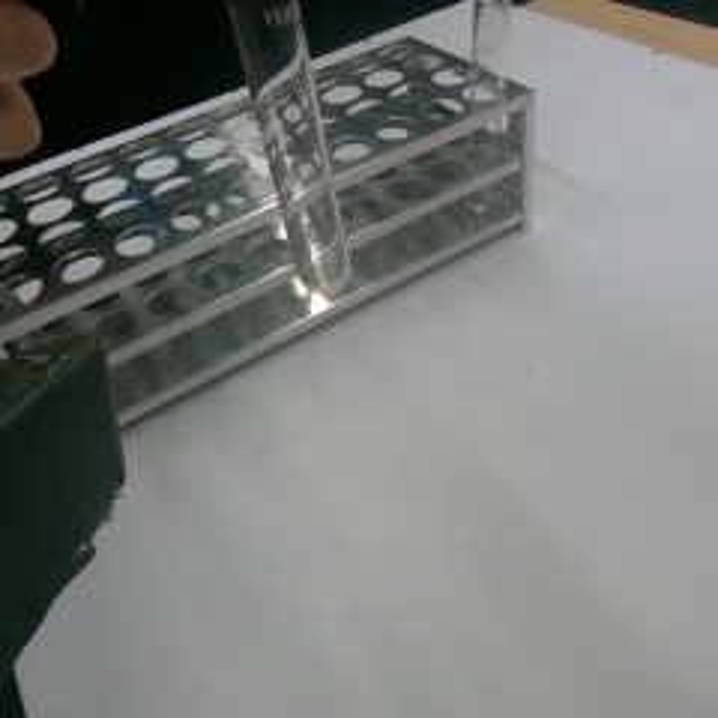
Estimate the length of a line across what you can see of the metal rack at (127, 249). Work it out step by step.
Actual size ~ 11.5 cm
Edge pixels: (212, 111), (298, 334)
Apparent size = sqrt((298 - 212)**2 + (334 - 111)**2) = 239 px
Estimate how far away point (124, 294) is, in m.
0.270
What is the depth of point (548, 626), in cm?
19.8
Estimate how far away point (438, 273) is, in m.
0.322
